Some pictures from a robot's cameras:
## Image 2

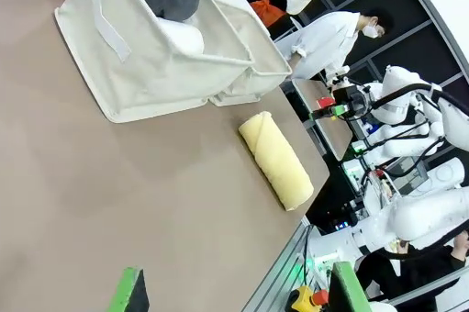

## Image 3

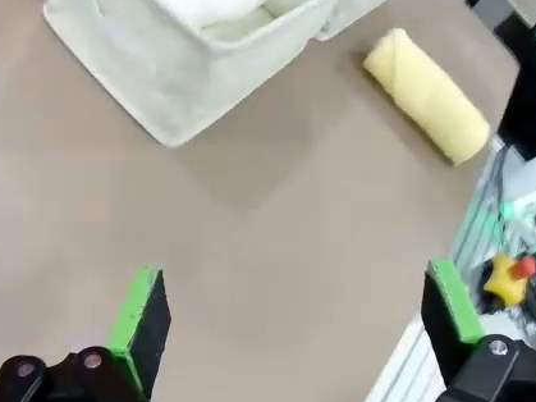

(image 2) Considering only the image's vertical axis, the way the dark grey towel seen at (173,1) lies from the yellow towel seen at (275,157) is up.
